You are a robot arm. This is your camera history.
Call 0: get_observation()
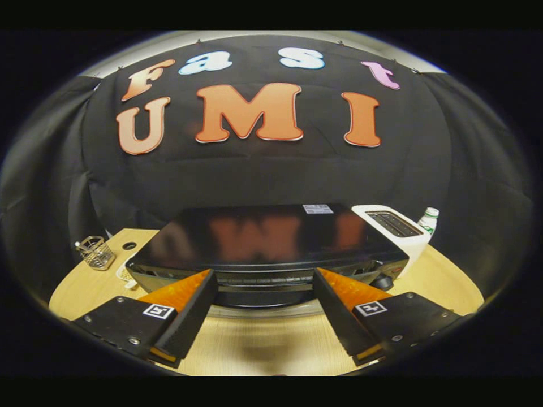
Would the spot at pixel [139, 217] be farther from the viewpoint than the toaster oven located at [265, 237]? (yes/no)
Yes.

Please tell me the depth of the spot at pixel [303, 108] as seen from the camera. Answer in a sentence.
The spot at pixel [303, 108] appears at a camera distance of 60.3 cm.

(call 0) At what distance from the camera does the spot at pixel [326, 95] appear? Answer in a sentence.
The range from the camera to the spot at pixel [326, 95] is 57.9 cm.

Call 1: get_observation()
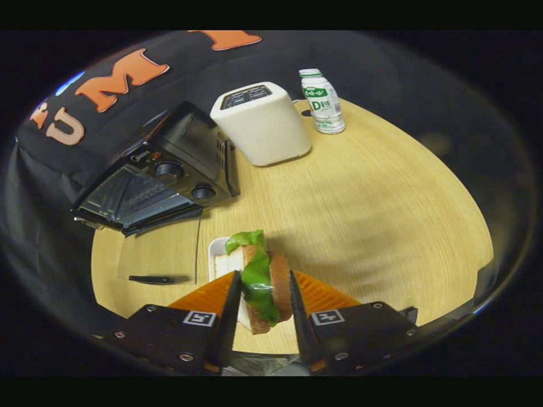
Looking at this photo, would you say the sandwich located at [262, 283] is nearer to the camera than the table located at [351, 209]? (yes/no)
Yes.

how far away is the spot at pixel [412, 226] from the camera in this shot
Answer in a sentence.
The z-distance from the camera to the spot at pixel [412, 226] is 20.3 cm.

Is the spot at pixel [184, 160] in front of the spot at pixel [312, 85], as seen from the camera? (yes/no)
Yes.

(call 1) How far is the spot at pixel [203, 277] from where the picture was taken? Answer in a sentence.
From where the picture was taken, the spot at pixel [203, 277] is about 27.1 cm away.

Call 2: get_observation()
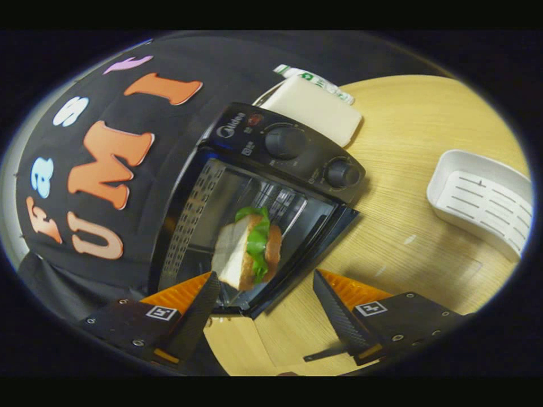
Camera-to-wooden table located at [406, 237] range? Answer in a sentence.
The wooden table located at [406, 237] lies at roughly 14.2 cm from the camera.

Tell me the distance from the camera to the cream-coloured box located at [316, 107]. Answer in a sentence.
The cream-coloured box located at [316, 107] is at a depth of 21.9 cm.

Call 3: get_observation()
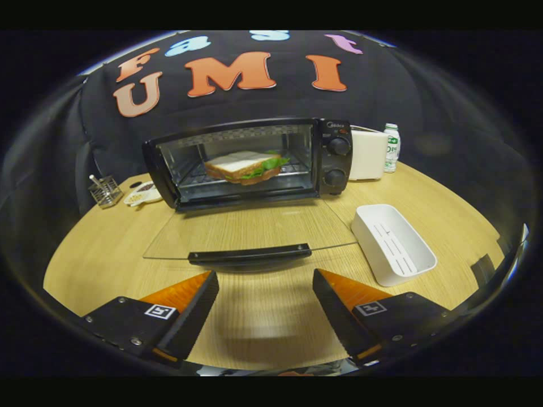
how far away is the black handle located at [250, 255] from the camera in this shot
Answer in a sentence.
The black handle located at [250, 255] appears at a camera distance of 20.6 cm.

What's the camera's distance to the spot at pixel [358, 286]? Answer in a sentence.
The distance from the camera to the spot at pixel [358, 286] is 10.5 cm.

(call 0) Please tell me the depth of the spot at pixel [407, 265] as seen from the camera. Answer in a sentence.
The camera sees the spot at pixel [407, 265] at a depth of 30.3 cm.

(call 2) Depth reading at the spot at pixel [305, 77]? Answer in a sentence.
Along the camera's viewing axis, the spot at pixel [305, 77] is 21.9 cm out.

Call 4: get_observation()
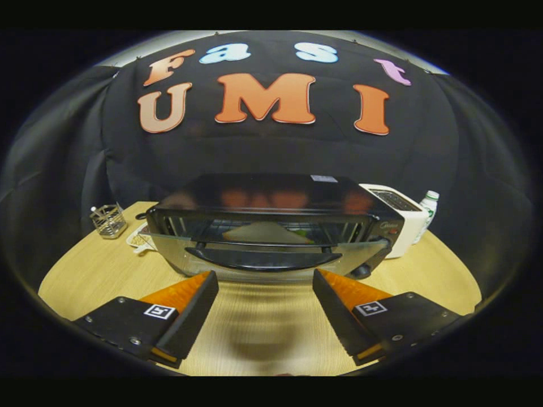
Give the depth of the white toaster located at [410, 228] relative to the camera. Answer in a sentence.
The white toaster located at [410, 228] is at a depth of 31.6 cm.

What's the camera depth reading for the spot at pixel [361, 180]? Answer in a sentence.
The distance from the camera to the spot at pixel [361, 180] comes out to 74.0 cm.

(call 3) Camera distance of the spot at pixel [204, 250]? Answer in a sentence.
The depth of the spot at pixel [204, 250] is 27.3 cm.

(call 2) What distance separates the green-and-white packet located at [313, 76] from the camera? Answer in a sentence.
Measured from the camera, the green-and-white packet located at [313, 76] is 22.2 cm away.

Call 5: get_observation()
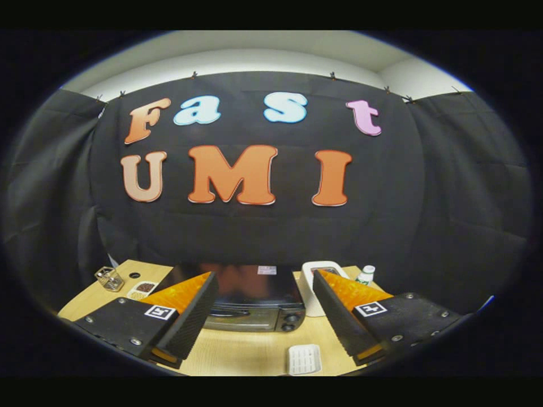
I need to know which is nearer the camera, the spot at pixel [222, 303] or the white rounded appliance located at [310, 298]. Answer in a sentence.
The spot at pixel [222, 303] and the white rounded appliance located at [310, 298] differ in depth, and the closer of them is the spot at pixel [222, 303].

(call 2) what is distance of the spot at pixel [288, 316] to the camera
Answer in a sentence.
Relative to the camera, the spot at pixel [288, 316] sits at a depth of 22.0 cm.

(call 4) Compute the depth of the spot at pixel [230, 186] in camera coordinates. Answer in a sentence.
The z-distance from the camera to the spot at pixel [230, 186] is 33.1 cm.

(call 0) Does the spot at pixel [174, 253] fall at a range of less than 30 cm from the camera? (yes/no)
Yes.

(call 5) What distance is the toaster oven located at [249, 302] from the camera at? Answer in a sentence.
Looking through the camera, the toaster oven located at [249, 302] is about 34.7 cm away.

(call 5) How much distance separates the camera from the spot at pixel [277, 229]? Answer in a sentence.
The range from the camera to the spot at pixel [277, 229] is 82.6 cm.

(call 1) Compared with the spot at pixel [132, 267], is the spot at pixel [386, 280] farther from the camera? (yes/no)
No.

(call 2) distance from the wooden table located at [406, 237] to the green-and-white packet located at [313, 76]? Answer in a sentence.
The distance separating the wooden table located at [406, 237] and the green-and-white packet located at [313, 76] is roughly 28.9 cm.

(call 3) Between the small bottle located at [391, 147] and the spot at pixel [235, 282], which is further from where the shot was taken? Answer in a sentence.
Given the spot at pixel [235, 282] and the small bottle located at [391, 147], the farther one from the lens is the small bottle located at [391, 147].

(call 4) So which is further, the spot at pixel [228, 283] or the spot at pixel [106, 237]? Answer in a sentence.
Between the spot at pixel [106, 237] and the spot at pixel [228, 283], the one that lies farther from the camera is the spot at pixel [106, 237].

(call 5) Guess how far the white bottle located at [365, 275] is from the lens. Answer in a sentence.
The camera sees the white bottle located at [365, 275] at a depth of 47.0 cm.

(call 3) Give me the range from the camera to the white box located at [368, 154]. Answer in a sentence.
The picture puts the white box located at [368, 154] at a depth of 39.5 cm.

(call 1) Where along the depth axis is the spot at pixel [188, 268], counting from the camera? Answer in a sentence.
Measured from the camera, the spot at pixel [188, 268] is 28.9 cm away.

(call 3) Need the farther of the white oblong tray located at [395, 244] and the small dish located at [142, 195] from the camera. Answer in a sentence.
In terms of distance to the camera, between the white oblong tray located at [395, 244] and the small dish located at [142, 195] the larger belongs to the small dish.

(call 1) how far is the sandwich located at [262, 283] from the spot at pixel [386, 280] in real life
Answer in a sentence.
The vector from the spot at pixel [386, 280] to the sandwich located at [262, 283] has a length of 16.8 cm.

